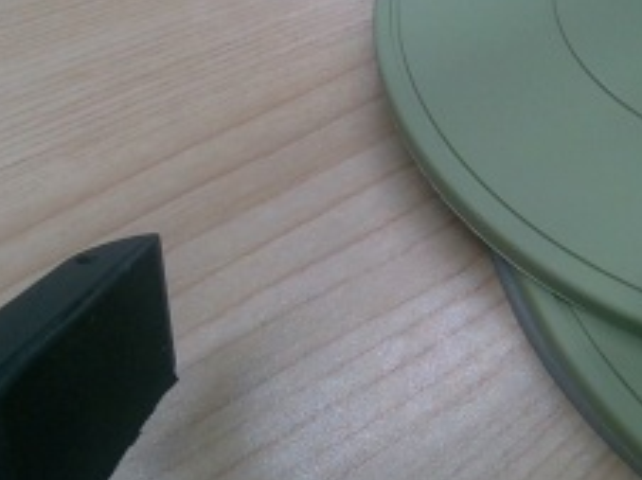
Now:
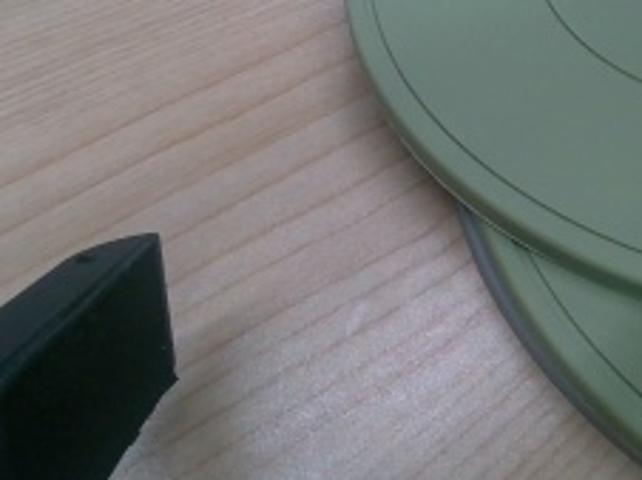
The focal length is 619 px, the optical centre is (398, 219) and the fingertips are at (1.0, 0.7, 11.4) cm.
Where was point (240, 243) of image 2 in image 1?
[277, 280]
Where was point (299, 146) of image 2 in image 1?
[333, 183]
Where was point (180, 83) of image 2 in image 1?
[215, 120]
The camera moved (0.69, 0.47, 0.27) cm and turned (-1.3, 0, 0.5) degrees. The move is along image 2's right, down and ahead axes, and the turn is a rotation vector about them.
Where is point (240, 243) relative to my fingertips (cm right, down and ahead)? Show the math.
Same point in image 1: (277, 280)
Lens distortion: small
Corrected for the turn = (277, 280) rotated by (1.3, 0, -0.5) degrees = (278, 267)
Parallax in x = 278 - 240 = 38 px
Pixels from centre = 278 - 398 = -120 px
Depth = (focal length × move right - pixels from centre × move ahead) / parallax = (619 × 0.69 - (-120) × 0.27) / 38 = (427.11 - (-32.4)) / 38 = 459.51 / 38 = 12.1 cm
Right of the camera = (x - centre x) × depth / focal length = (240 - 398) × 12.1 / 619 = -3.1 cm
Down from the camera = (y - centre y) × depth / focal length = (243 - 219) × 12.1 / 619 = 0.5 cm
Offset = (right, down, depth) - fingertips = (-3.1, 0.5, 12.1) - (1.0, 0.7, 11.4) = (-4.1, -0.2, 0.7) cm
Would the fingertips close on that exact spot? maybe
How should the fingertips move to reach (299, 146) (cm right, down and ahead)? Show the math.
Same point in image 1: (333, 183)
Lens distortion: small
Corrected for the turn = (333, 183) rotated by (1.3, 0, -0.5) degrees = (333, 169)
Parallax in x = 333 - 299 = 34 px
Pixels from centre = 333 - 398 = -65 px
Depth = (focal length × move right - pixels from centre × move ahead) / parallax = (619 × 0.69 - (-65) × 0.27) / 34 = (427.11 - (-17.55)) / 34 = 444.66 / 34 = 13.1 cm
Right of the camera = (x - centre x) × depth / focal length = (299 - 398) × 13.1 / 619 = -2.1 cm
Down from the camera = (y - centre y) × depth / focal length = (146 - 219) × 13.1 / 619 = -1.5 cm
Offset = (right, down, depth) - fingertips = (-2.1, -1.5, 13.1) - (1.0, 0.7, 11.4) = (-3.1, -2.2, 1.7) cm
Would the fingertips close on that exact spot? no
